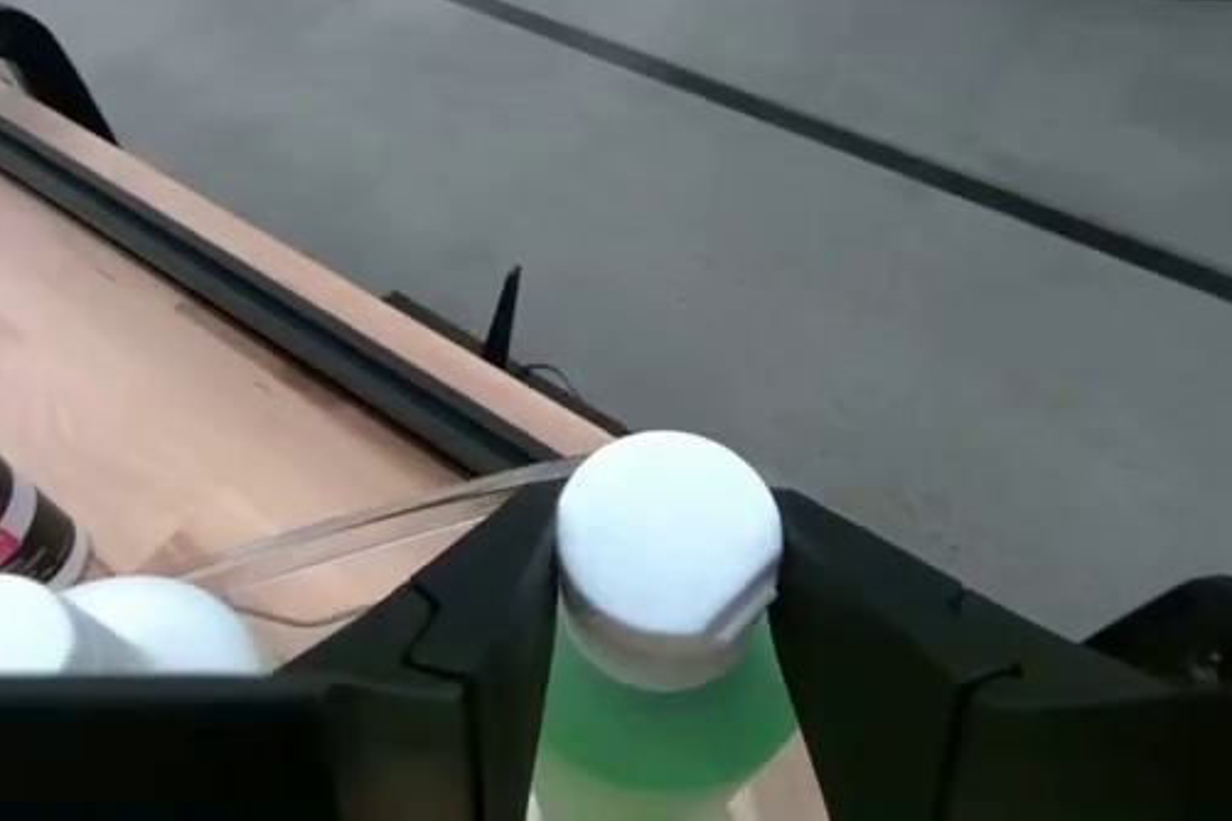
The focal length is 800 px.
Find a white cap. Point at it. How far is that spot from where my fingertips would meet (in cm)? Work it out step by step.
Where the fingertips would meet: pixel (666, 519), depth ≈ 10.9 cm
White cap: pixel (667, 514), depth ≈ 9.5 cm
Ahead = object depth − fingertip depth = 9.5 − 10.9 = -1.4 cm
Right of the fingertips ≈ -0.1 cm
Down from the fingertips ≈ -0.3 cm
Straight-line distance = √(ahead² + right² + down²) = √((-1.4)² + (-0.1)² + (-0.3)²) = 1.4 cm
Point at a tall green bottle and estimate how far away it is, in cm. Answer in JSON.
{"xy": [667, 701], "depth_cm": 10.6}
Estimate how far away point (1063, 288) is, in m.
1.501
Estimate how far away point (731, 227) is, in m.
1.616
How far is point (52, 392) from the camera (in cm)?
31.1
